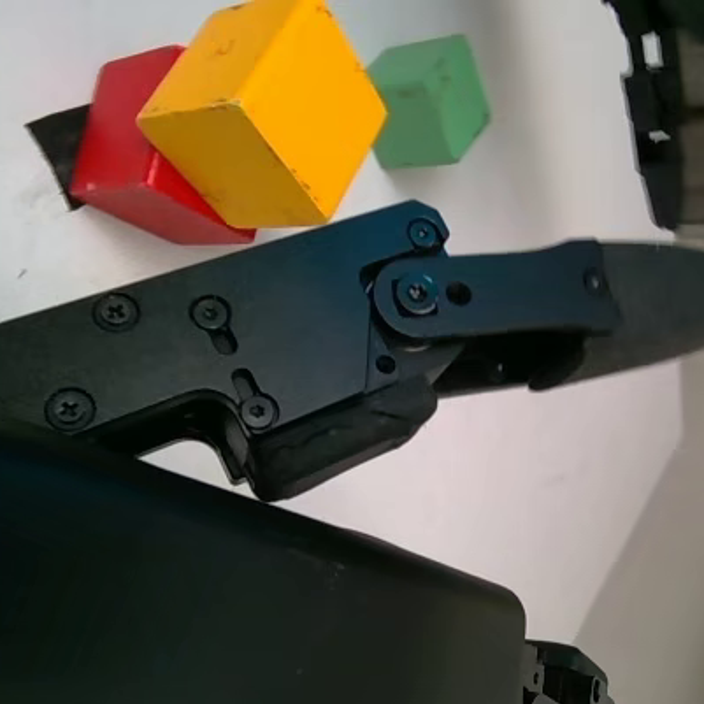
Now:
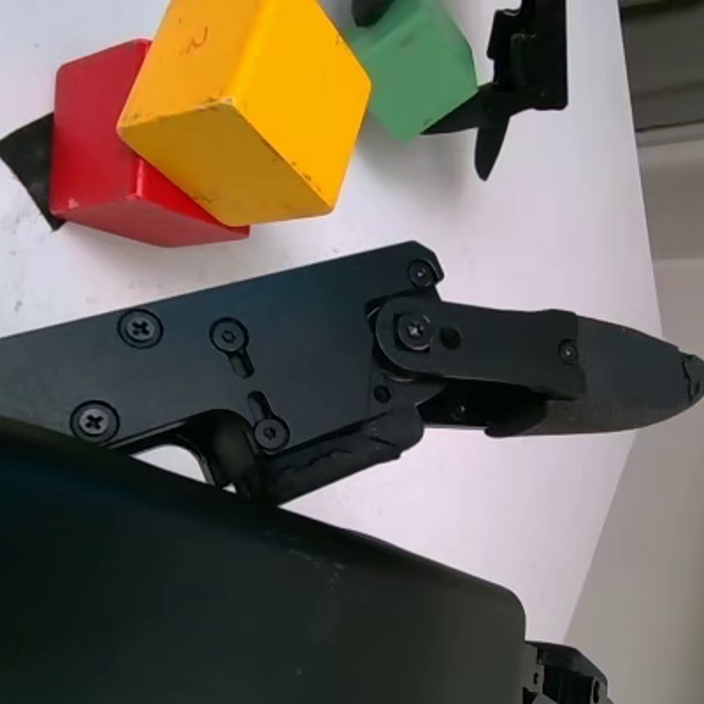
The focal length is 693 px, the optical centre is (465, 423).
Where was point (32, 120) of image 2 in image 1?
[70, 108]
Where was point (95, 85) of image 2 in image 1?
[130, 82]
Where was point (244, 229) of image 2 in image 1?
[249, 233]
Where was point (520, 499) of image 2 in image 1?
[509, 556]
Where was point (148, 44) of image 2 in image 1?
[182, 50]
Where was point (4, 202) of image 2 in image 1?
[27, 177]
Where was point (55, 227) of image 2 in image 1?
[72, 208]
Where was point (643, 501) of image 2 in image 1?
[644, 584]
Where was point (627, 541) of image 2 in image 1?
[622, 623]
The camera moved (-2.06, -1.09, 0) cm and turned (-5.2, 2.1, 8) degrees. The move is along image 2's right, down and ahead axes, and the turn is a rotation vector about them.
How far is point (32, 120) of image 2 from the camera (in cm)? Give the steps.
In image 1: (70, 108)
Lens distortion: small
Corrected for the turn = (70, 108) rotated by (5.2, -2.1, -8) degrees = (-31, 85)
Shift in x = -31 − 32 = -63 px
Pixels from centre = -31 − 465 = -496 px
Depth = (focal length × move right − pixels from centre × move ahead) ÷ shift = (693 × (-2.06) − (-496) × 0) ÷ (-63) = (-1427.58 − 0) ÷ (-63) = -1427.58 ÷ (-63) = 22.7 cm
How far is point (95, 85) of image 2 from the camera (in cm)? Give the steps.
In image 1: (130, 82)
Lens distortion: small
Corrected for the turn = (130, 82) rotated by (5.2, -2.1, -8) degrees = (29, 49)
Shift in x = 29 − 95 = -66 px
Pixels from centre = 29 − 465 = -436 px
Depth = (focal length × move right − pixels from centre × move ahead) ÷ shift = (693 × (-2.06) − (-436) × 0) ÷ (-66) = (-1427.58 − 0) ÷ (-66) = -1427.58 ÷ (-66) = 21.6 cm
